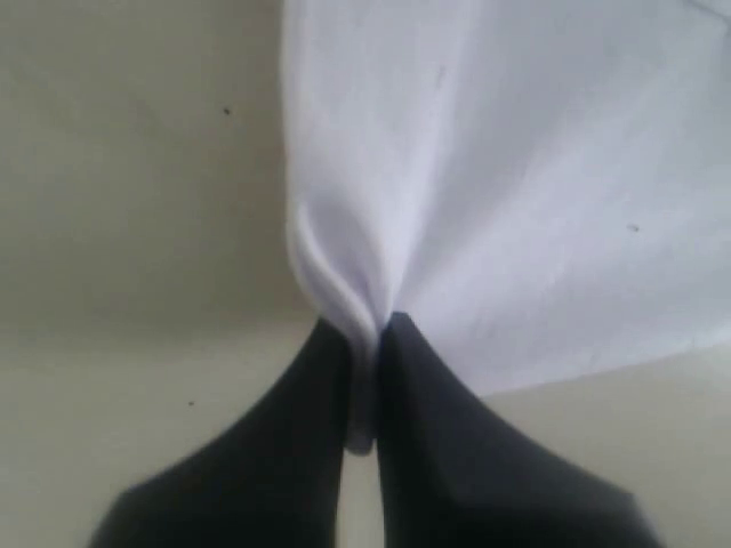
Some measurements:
<question>What distance separates pixel [123, 309] from the camera?
A. 64 mm B. 122 mm</question>
<answer>B. 122 mm</answer>
<question>Checking: how far is pixel [324, 340] from my camera right now?
A. 163 mm B. 236 mm C. 113 mm D. 341 mm</question>
<answer>C. 113 mm</answer>
<question>Pixel [213, 140]: more than 50 mm from the lens or not?
A. No B. Yes</question>
<answer>B. Yes</answer>
<question>How long would a straight line from pixel [324, 340] to pixel [291, 158] be?
A. 23 mm B. 75 mm C. 136 mm D. 42 mm</question>
<answer>D. 42 mm</answer>
<question>Depth to pixel [192, 353], please.
A. 133 mm B. 61 mm</question>
<answer>A. 133 mm</answer>
<question>what depth is pixel [291, 158] at
A. 216 mm B. 73 mm C. 42 mm D. 126 mm</question>
<answer>D. 126 mm</answer>
<question>How far off is pixel [265, 150] from pixel [192, 353]?
A. 103 mm B. 51 mm</question>
<answer>B. 51 mm</answer>
<question>What distance is there between pixel [213, 140] and pixel [400, 142]?
A. 44 mm B. 29 mm C. 99 mm D. 66 mm</question>
<answer>A. 44 mm</answer>
